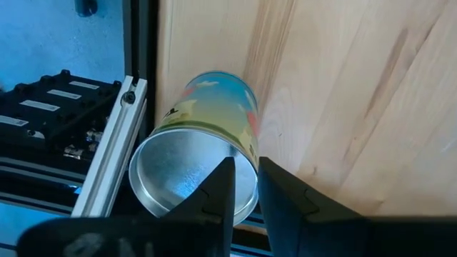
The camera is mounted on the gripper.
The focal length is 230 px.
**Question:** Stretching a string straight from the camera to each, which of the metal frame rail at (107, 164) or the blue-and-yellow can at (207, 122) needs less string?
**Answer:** the blue-and-yellow can

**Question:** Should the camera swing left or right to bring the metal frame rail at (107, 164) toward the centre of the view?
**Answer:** left

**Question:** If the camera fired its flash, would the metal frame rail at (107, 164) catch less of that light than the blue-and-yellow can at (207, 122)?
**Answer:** yes

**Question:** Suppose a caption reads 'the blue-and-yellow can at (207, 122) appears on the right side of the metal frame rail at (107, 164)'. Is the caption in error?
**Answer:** no

